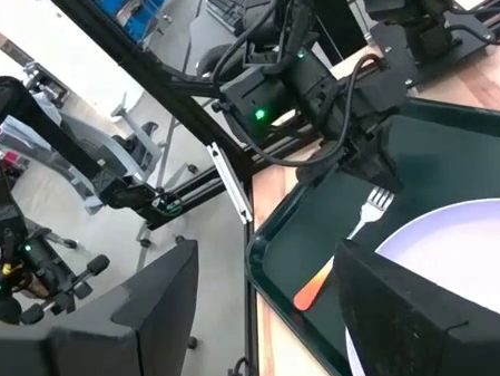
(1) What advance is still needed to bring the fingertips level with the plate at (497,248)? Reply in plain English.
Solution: The approach-axis offset between the TCP and the plate at (497,248) is 21.9 cm.
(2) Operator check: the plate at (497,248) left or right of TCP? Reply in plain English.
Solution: The lateral correction needed for the plate at (497,248) is to the right.
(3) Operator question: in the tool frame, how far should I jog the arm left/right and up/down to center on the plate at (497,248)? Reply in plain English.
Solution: To line the gripper up with the plate at (497,248) in its own frame, it should move 25.5 cm to the right and 11.9 cm down.
